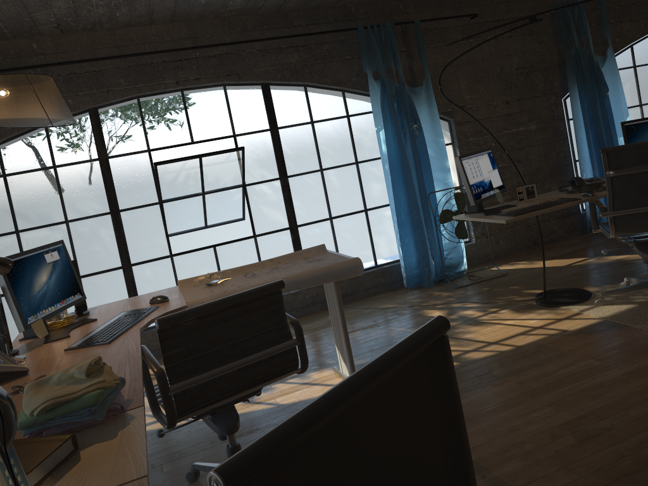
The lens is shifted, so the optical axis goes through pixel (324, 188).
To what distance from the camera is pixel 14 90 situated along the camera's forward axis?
223 cm

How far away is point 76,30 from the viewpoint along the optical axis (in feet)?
13.3

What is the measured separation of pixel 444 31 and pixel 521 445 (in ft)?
12.5

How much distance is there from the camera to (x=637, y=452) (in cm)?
205

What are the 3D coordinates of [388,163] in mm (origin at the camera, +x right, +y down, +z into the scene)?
(555, -217, 4826)

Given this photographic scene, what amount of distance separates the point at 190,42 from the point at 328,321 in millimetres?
2440

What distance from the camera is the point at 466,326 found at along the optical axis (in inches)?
145

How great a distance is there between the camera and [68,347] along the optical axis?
7.09 feet

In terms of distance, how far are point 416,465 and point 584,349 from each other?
2.61 meters

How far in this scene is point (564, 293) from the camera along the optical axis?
3.91 metres

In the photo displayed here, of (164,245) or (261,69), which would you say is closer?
(261,69)

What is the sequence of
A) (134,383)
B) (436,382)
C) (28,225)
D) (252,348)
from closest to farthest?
1. (436,382)
2. (134,383)
3. (252,348)
4. (28,225)

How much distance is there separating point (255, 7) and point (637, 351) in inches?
135

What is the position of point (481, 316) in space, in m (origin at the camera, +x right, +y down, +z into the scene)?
(1.08, 0.87, 3.82)

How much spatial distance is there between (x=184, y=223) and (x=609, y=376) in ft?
52.9

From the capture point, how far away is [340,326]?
3082mm

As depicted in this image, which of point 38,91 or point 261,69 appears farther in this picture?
point 261,69

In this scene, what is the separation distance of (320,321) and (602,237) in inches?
115

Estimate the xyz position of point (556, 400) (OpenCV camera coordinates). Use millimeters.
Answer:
(1051, 956, 2524)

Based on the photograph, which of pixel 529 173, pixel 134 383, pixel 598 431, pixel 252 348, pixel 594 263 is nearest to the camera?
pixel 134 383

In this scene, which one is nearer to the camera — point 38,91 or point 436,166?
point 38,91

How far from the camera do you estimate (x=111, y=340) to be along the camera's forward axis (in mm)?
2148

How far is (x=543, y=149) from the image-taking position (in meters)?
5.49
